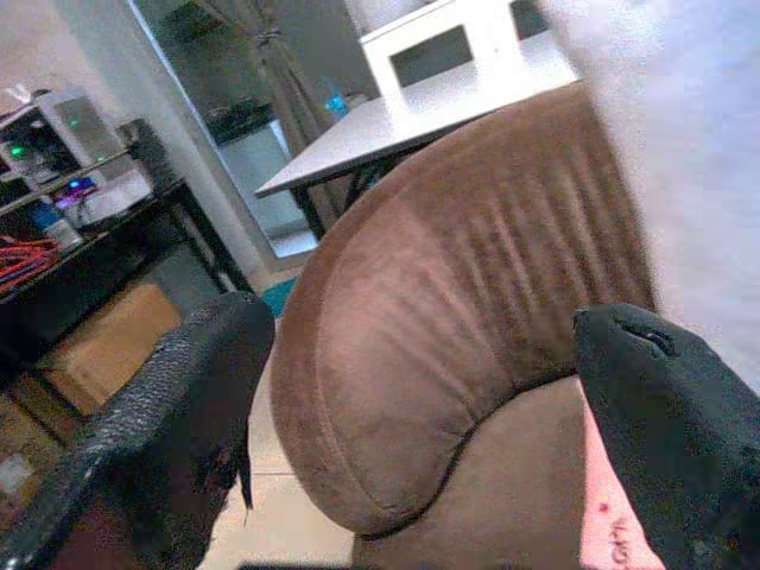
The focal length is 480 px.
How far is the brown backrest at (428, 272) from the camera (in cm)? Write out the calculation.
Real span ~ 36.6 cm
Edges: (363, 199), (531, 387)
Span in pixels = sqrt((531 - 363)**2 + (387 - 199)**2) = 252 px
Depth = focal length * real span / span in pixels = 480 * 36.6 / 252 = 69.7 cm
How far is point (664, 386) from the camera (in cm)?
7.0
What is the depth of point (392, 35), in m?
1.337
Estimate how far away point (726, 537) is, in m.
0.062
